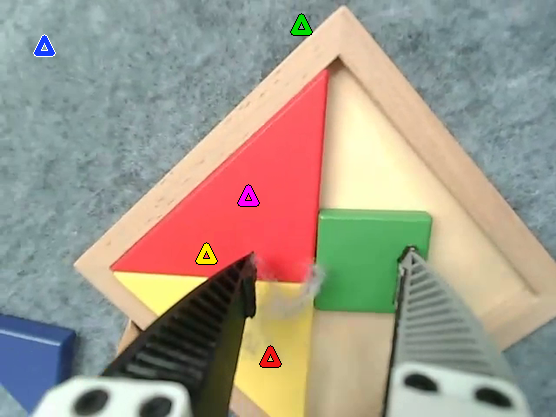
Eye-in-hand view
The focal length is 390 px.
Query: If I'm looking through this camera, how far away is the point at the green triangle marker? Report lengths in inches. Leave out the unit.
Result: 4.5
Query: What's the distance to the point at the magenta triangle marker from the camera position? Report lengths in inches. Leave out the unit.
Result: 4.8
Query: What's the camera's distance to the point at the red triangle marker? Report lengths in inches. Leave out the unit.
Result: 5.4
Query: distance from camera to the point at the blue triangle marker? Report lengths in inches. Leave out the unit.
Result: 4.8
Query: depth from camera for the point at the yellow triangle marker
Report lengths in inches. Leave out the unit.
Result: 5.0
